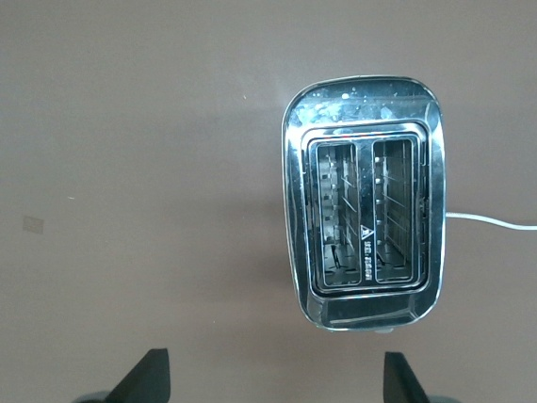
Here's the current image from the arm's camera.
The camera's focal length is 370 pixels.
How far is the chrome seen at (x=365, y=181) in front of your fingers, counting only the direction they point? 7.6 inches
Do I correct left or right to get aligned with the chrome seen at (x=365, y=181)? right
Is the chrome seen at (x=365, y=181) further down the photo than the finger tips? no
